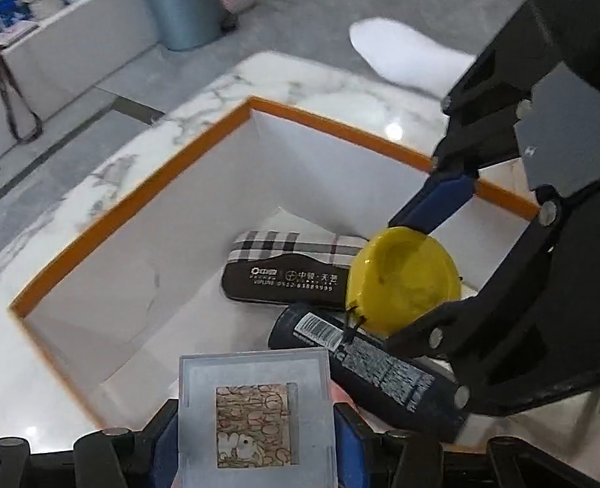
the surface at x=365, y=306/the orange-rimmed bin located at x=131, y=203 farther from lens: The orange-rimmed bin located at x=131, y=203.
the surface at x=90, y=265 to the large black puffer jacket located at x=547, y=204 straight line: Not in frame.
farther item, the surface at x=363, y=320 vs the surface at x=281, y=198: The surface at x=281, y=198.
